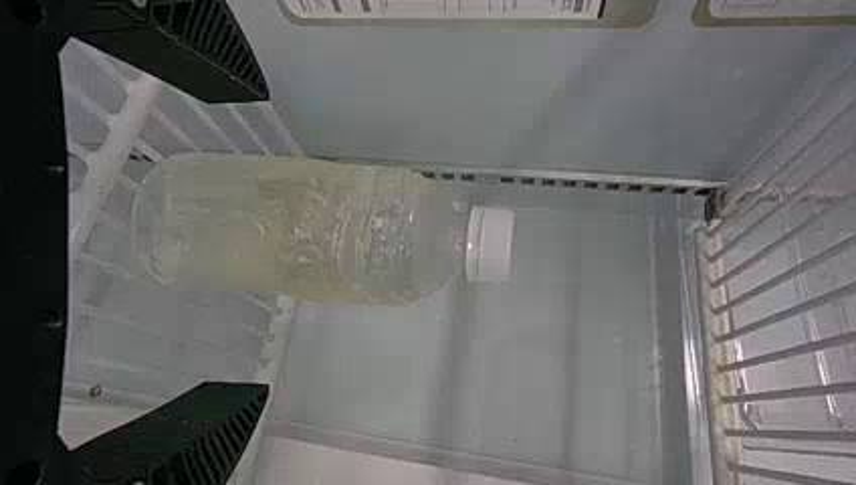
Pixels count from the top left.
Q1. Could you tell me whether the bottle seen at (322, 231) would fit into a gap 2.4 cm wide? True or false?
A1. False

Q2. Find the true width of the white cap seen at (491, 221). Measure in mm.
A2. 17 mm

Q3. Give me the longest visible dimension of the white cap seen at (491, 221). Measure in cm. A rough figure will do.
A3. 3 cm

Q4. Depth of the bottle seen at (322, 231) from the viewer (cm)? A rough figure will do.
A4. 16 cm

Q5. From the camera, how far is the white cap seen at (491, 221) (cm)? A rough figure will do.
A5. 17 cm

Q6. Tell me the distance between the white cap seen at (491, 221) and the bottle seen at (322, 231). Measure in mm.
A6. 64 mm

